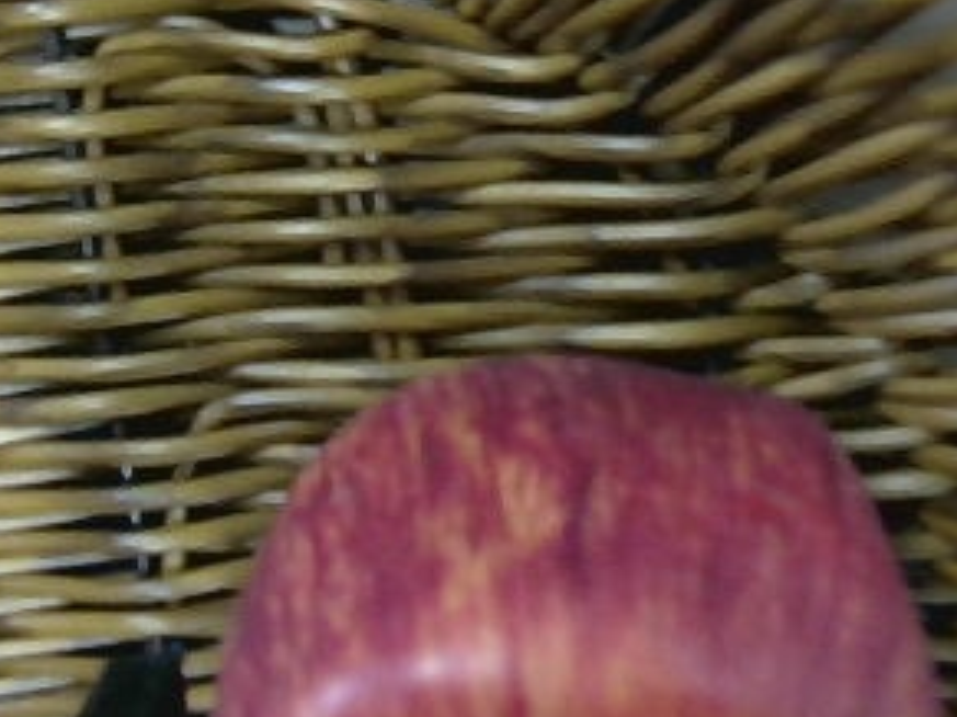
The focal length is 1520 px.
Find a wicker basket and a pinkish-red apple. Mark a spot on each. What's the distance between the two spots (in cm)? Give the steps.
Wicker basket: at (419, 67), depth ≈ 15.8 cm
Pinkish-red apple: at (573, 662), depth ≈ 11.1 cm
Offset across the image ≈ 4.9 cm
Depth offset = 15.8 − 11.1 = 4.7 cm
Distance = √(offset across the image² + depth offset²) = √(4.9² + 4.7²) = 6.8 cm
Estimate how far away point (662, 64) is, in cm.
15.1
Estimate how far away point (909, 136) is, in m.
0.144
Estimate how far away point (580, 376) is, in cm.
13.2
